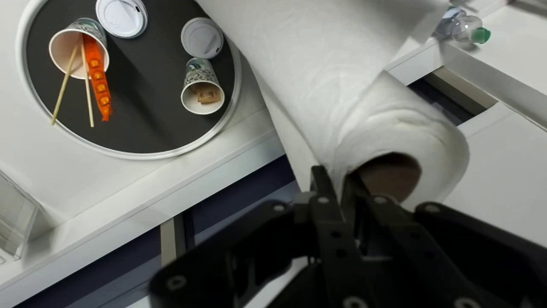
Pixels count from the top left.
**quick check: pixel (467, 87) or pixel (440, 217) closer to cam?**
pixel (440, 217)

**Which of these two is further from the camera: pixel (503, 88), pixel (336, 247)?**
pixel (503, 88)

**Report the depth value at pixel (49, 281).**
approx. 886 mm

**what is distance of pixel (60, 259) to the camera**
approx. 846 mm

